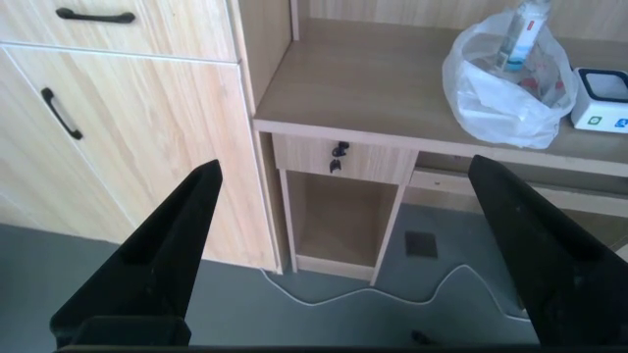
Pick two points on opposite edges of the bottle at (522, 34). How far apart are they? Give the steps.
Physical size ≈ 5.2 cm
Opposite edges: (508, 27), (535, 41)
Size in the image = sqrt((535 - 508)^2 + (41 - 27)^2) = 30 px
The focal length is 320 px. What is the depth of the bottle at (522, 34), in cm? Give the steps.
Depth = focal length * physical size / size in the image = 320 * 5.2 / 30 = 55.5 cm
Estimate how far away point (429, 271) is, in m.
1.052
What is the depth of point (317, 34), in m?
0.772
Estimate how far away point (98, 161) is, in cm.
73.8
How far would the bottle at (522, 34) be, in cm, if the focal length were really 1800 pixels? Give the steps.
Depth = focal length * physical size / size in the image = 1800 * 5.2 / 30 = 312.0 cm
